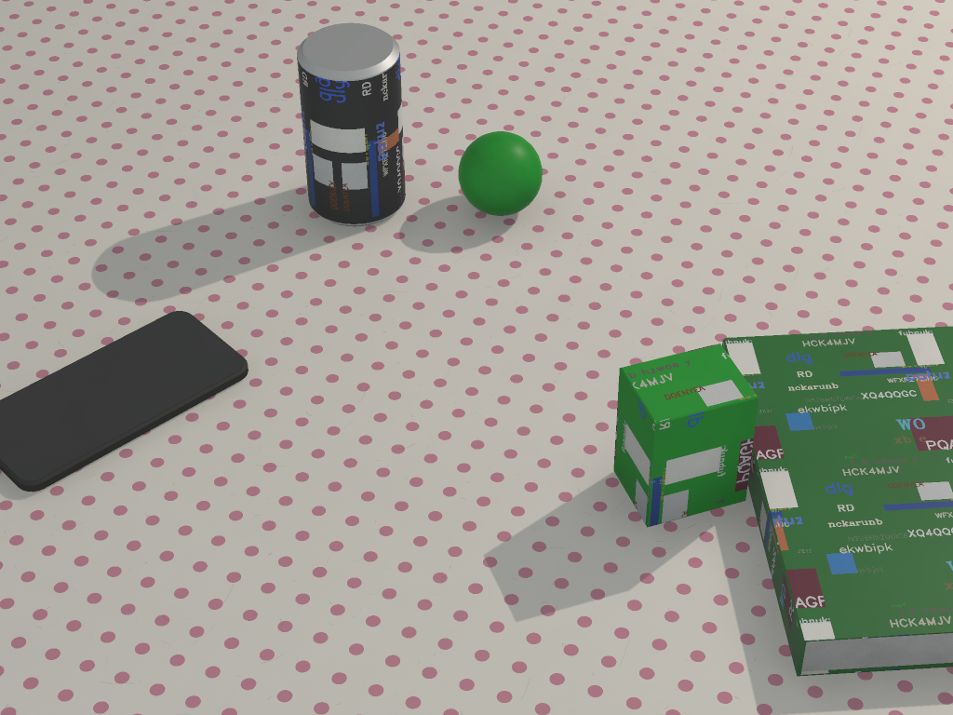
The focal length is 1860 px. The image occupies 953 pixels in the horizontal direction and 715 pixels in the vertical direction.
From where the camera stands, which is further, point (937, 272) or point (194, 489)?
point (937, 272)

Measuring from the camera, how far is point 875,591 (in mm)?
964

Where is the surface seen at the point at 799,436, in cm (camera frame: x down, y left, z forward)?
(4.4, -18.3, 105.2)

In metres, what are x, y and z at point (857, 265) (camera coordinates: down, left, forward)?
(-0.060, -0.248, 1.214)

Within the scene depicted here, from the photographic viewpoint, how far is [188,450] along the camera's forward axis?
1.088m

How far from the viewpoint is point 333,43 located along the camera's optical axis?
1.194 meters

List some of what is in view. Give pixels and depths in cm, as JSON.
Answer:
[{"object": "can", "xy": [352, 123], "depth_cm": 119.1}, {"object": "ball", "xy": [500, 173], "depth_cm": 121.8}]

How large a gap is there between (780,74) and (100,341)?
1.810ft

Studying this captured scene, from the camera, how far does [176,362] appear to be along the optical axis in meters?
1.134

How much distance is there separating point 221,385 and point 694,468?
29.5cm

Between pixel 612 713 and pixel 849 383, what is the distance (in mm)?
265

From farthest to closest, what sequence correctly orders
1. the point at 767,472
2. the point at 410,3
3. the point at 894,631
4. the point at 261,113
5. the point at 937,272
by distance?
the point at 410,3, the point at 261,113, the point at 937,272, the point at 767,472, the point at 894,631

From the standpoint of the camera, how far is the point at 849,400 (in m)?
1.074

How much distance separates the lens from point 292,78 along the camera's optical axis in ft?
4.554

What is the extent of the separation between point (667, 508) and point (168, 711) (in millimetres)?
293

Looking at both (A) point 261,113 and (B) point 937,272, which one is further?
(A) point 261,113

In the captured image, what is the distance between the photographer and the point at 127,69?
1.399m

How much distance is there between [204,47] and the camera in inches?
55.96
